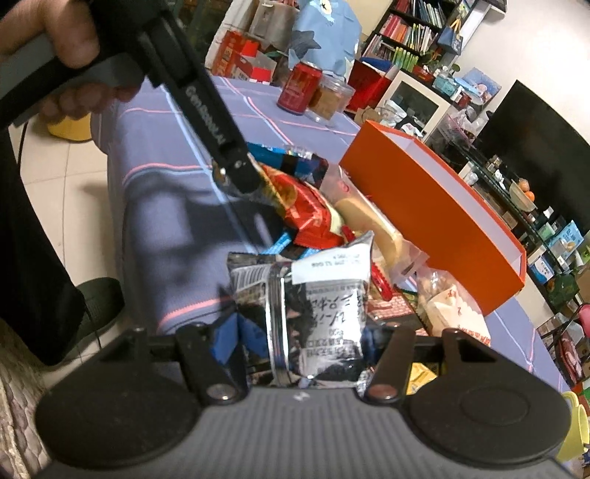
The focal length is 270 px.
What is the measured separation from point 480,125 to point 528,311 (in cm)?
130.9

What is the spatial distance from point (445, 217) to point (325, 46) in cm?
145.9

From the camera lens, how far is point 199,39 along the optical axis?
180.5 centimetres

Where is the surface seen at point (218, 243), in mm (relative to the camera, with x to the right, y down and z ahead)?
(-73, -1, 225)

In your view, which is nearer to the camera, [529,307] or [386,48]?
[529,307]

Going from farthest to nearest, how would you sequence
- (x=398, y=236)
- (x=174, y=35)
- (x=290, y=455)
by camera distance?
1. (x=398, y=236)
2. (x=174, y=35)
3. (x=290, y=455)

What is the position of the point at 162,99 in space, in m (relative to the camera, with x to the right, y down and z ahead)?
(-0.232, -0.236, 0.358)

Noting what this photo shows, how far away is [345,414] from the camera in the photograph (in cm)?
4.9

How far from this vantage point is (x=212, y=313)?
0.595 feet

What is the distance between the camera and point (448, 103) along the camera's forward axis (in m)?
1.452

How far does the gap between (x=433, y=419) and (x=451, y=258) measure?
0.945ft

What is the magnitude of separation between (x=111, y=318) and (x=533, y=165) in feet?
7.109

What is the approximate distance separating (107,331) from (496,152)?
2164mm

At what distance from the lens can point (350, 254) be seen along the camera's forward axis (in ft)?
0.435

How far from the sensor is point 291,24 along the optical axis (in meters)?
1.378

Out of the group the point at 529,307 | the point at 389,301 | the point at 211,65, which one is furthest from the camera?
the point at 211,65

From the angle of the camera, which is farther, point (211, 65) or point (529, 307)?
point (211, 65)

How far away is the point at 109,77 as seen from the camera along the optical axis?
0.104 meters

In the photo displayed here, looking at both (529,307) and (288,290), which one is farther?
(529,307)

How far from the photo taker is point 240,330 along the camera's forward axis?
12.0cm

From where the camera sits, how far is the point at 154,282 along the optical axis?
17.7cm

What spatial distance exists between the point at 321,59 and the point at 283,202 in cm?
142.2

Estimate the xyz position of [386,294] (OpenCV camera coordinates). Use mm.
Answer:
(57, 35, 184)
